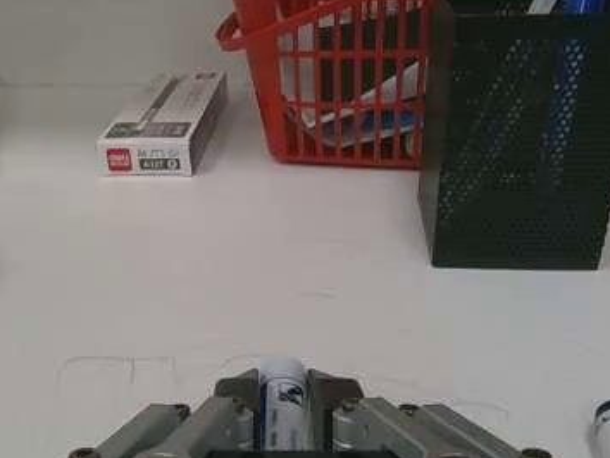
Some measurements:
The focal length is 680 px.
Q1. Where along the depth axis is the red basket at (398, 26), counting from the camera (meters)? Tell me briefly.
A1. The estimated depth of the red basket at (398, 26) from the camera is 0.346 meters.

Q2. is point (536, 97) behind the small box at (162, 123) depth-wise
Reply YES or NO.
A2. NO.

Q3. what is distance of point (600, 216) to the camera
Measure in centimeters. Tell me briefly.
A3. The range from the camera to point (600, 216) is 29.0 centimeters.

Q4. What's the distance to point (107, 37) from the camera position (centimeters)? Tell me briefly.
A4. Point (107, 37) is at a depth of 54.9 centimeters.

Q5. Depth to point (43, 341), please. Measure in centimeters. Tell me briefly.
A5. From the lens, point (43, 341) is about 26.2 centimeters away.

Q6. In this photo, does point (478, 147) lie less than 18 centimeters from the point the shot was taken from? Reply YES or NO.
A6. NO.

